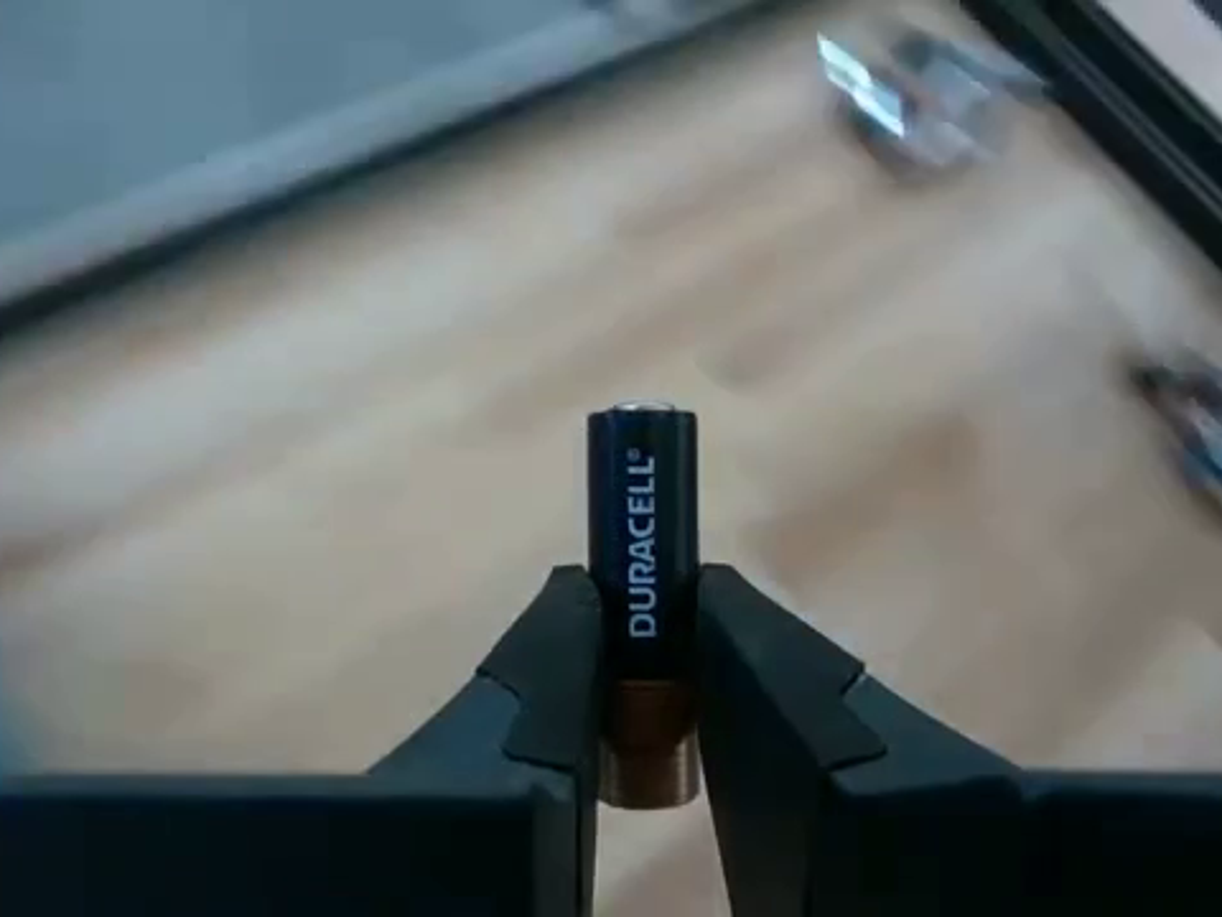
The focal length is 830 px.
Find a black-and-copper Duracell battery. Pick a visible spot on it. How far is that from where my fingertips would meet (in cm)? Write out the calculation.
Where the fingertips would meet: at (654, 610), depth ≈ 11.0 cm
Black-and-copper Duracell battery: at (642, 434), depth ≈ 10.0 cm
Forward = object depth - fingertip depth = 10.0 - 11.0 = -1.0 cm
Right of the fingertips ≈ -0.2 cm
Down from the fingertips ≈ -2.3 cm
Total distance = √(forward² + right² + down²) = √((-1.0)² + (-0.2)² + (-2.3)²) = 2.5 cm
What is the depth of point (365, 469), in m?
0.36
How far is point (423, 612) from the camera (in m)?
0.34
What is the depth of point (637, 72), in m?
0.46
